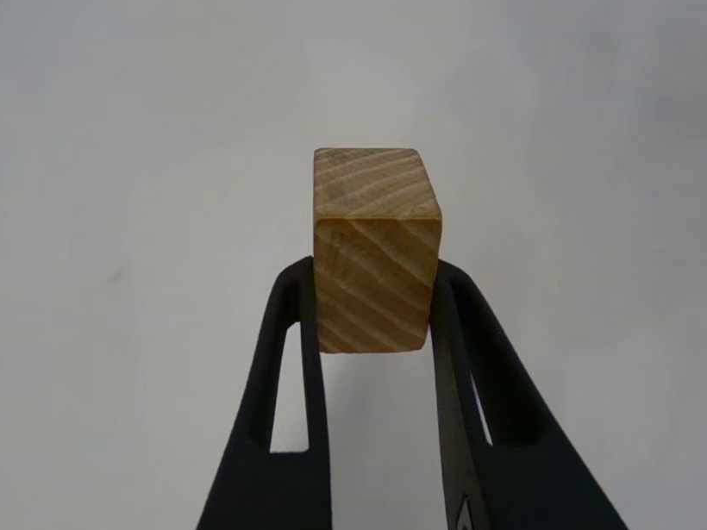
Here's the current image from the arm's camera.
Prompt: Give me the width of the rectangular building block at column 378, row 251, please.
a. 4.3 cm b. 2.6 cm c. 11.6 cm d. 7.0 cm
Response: b.

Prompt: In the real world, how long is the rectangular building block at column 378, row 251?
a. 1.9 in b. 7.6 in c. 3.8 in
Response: a.

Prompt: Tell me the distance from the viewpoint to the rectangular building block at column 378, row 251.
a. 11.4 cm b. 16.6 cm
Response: a.

